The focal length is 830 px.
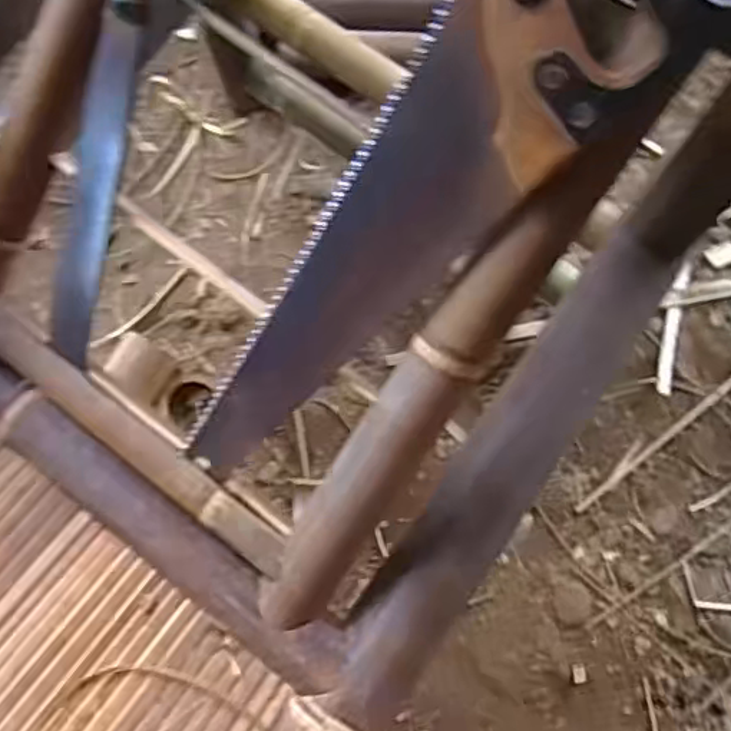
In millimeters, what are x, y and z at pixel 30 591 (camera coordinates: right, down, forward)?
(-264, 178, 661)

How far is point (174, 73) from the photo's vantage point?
43.08 inches

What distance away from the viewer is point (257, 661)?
64.9cm

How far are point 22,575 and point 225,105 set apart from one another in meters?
0.66

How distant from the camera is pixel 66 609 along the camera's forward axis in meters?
0.66

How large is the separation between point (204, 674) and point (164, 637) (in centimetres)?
4.2

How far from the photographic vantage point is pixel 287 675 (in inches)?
25.08

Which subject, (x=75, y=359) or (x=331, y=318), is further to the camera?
(x=75, y=359)

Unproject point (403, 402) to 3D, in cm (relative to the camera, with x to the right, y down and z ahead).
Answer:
(2.6, 2.4, 56.4)

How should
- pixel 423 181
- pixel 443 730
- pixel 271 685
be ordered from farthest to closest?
pixel 443 730, pixel 271 685, pixel 423 181

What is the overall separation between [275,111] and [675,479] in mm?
661

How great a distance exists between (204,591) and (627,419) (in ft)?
1.88

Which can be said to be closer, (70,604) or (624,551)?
(70,604)

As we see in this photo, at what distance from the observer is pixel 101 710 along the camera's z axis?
2.087 ft

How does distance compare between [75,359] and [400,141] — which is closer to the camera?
[400,141]

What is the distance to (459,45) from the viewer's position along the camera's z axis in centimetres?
47.3

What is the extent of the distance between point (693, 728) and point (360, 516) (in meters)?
0.57

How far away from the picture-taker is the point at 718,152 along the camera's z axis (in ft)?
1.82

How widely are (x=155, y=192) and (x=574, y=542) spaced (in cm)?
67.4

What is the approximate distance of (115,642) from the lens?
2.129ft

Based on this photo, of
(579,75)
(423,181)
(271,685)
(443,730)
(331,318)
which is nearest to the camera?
(579,75)

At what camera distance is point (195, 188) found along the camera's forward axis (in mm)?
1065

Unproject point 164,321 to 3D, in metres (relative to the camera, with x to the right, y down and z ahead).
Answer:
(-0.255, -0.056, 1.040)
